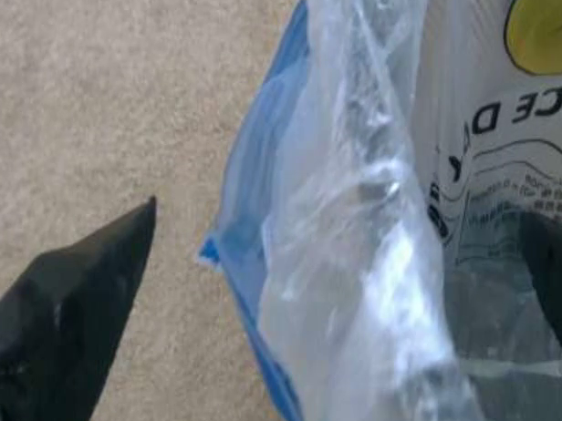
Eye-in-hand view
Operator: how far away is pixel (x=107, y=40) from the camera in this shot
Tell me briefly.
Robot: Roughly 0.416 m from the viewpoint.
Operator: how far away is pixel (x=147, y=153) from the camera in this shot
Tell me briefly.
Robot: Roughly 0.378 m from the viewpoint.
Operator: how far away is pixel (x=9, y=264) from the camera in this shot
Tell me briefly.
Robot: Roughly 0.355 m from the viewpoint.
